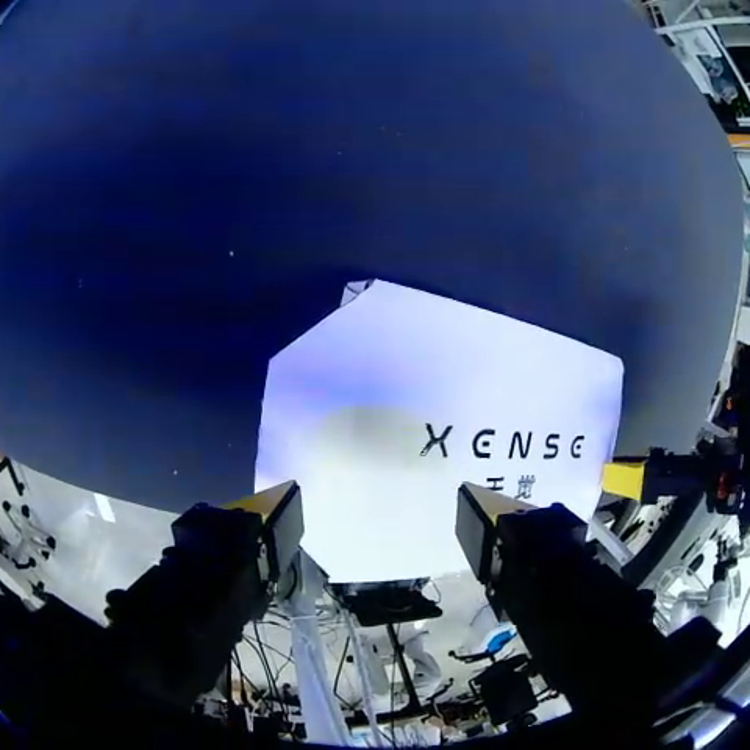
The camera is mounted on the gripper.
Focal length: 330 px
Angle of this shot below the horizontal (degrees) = 66
